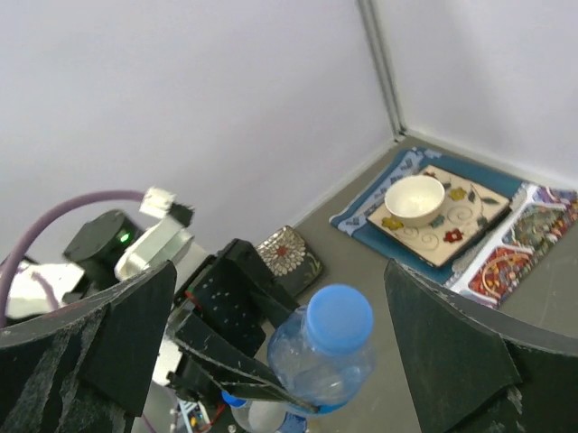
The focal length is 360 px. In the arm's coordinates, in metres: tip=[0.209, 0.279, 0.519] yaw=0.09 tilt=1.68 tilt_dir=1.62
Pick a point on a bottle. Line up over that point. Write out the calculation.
Bottle: at (320, 352)
Where the gripper would land: (308, 309)
Gap right in the image ≈ 0.002 m
Gap up in the image ≈ -0.016 m
Image right, in the arm's axes = (cos(yaw), sin(yaw)) = (cos(0.09), sin(0.09)) = (0.996, 0.090)
Image up, in the arm's axes = (-sin(yaw), cos(yaw)) = (-0.090, 0.996)
Move = gap right × image right + gap up × image up = 0.002 × (0.996, 0.090) + (-0.016) × (-0.090, 0.996) = (0.003, -0.016) m
New position = tip + move = (0.209, 0.279) + (0.003, -0.016) = (0.212, 0.263) m
Length of the move = √(0.003² + (-0.016)²) = 0.016 m
Lined up already (within 0.02 m)? 0.016 < 0.02, so yes
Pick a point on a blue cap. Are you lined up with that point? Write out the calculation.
Blue cap: at (340, 313)
Where the gripper would land: (308, 309)
Gap right in the image ≈ 0.015 m
Gap up in the image ≈ -0.004 m
Image right, in the arm's axes = (cos(yaw), sin(yaw)) = (cos(0.09), sin(0.09)) = (0.996, 0.090)
Image up, in the arm's axes = (-sin(yaw), cos(yaw)) = (-0.090, 0.996)
Move = gap right × image right + gap up × image up = 0.015 × (0.996, 0.090) + (-0.004) × (-0.090, 0.996) = (0.015, -0.003) m
New position = tip + move = (0.209, 0.279) + (0.015, -0.003) = (0.224, 0.276) m
Length of the move = √(0.015² + (-0.003)²) = 0.015 m
Lined up (within 0.02 m)? 0.015 < 0.02, so yes
